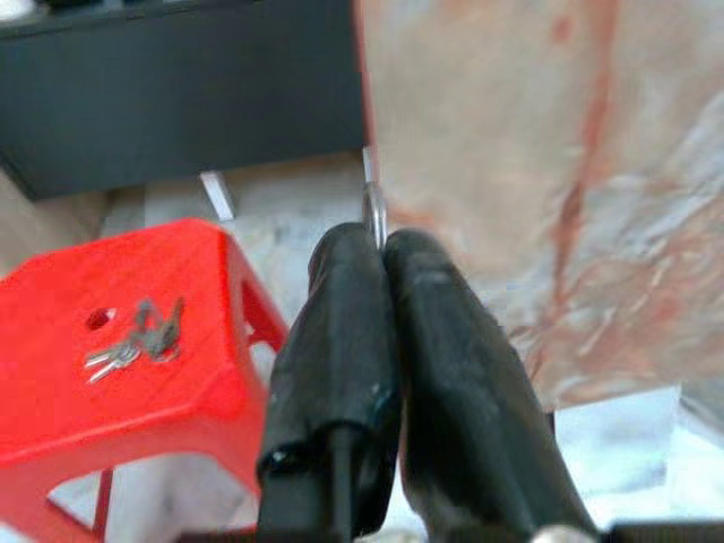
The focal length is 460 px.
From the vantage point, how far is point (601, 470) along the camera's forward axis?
0.782 metres

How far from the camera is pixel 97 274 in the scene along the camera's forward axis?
1.762ft

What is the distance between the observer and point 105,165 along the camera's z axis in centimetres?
93.6

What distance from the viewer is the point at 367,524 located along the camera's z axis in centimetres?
6.7

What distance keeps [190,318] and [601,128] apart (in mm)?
404

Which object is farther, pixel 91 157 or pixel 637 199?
pixel 91 157

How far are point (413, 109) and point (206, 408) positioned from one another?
0.305 m

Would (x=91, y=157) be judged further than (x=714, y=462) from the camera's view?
Yes

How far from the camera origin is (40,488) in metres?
0.377

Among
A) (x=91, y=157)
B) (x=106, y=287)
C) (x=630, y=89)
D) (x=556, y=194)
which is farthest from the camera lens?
(x=91, y=157)

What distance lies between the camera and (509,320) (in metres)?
0.389

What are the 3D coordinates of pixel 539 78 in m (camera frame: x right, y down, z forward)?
(0.102, -0.106, 0.254)

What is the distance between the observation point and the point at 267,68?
0.851m

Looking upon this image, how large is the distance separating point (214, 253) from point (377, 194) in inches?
18.04

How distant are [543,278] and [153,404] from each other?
1.144ft

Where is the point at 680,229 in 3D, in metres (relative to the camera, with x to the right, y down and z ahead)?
(0.255, -0.031, 0.357)

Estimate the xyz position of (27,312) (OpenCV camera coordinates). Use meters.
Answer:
(-0.364, 0.049, 0.500)

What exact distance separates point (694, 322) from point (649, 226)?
16.9cm

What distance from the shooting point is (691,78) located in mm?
272

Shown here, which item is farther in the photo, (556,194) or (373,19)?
(556,194)

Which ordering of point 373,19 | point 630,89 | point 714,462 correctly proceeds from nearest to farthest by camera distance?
point 373,19, point 630,89, point 714,462

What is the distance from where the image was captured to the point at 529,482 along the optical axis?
62 mm

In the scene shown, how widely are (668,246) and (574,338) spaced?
4.49 inches
